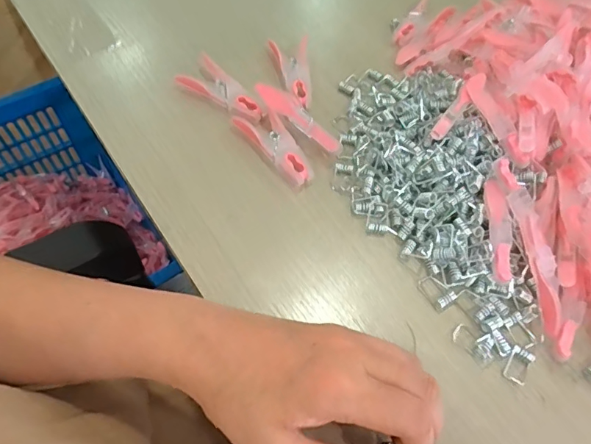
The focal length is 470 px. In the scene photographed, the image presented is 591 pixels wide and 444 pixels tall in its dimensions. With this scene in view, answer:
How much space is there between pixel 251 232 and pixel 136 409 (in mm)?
139

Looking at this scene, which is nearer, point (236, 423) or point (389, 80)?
point (236, 423)

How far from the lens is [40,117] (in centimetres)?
79.8

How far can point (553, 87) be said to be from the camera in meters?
0.359

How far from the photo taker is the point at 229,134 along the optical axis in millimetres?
361

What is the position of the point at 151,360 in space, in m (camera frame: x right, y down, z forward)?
(-0.073, 0.070, 0.238)

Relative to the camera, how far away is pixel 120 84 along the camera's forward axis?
0.377 metres

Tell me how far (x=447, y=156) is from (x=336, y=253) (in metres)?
0.107

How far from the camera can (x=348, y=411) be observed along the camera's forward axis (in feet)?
0.689

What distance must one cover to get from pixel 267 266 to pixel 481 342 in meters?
0.143

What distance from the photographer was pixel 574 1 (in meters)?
0.440

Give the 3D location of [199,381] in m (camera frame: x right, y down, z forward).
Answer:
(-0.047, 0.078, 0.230)

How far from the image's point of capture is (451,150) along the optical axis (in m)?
0.341

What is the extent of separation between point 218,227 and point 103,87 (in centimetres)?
15.7

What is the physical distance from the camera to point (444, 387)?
28.0 centimetres

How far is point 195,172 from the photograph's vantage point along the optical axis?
0.350m

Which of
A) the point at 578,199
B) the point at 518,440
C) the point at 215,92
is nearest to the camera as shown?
the point at 518,440

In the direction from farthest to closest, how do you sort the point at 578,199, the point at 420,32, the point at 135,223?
1. the point at 135,223
2. the point at 420,32
3. the point at 578,199

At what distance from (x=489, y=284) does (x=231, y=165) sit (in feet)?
0.651

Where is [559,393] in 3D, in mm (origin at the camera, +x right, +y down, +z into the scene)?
(158, 103, 281)

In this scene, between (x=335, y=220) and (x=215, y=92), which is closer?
(x=335, y=220)

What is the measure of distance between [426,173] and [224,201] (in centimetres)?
14.7

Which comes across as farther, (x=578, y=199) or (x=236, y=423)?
(x=578, y=199)
